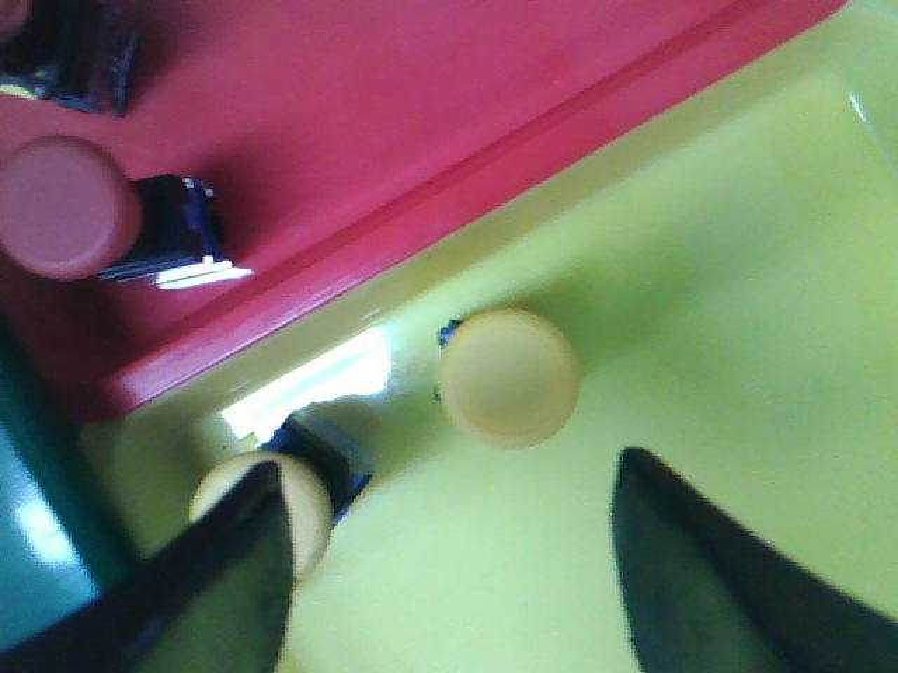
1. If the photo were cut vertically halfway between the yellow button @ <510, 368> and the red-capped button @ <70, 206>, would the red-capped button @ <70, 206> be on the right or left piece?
Left
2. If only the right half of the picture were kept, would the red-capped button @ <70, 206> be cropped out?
Yes
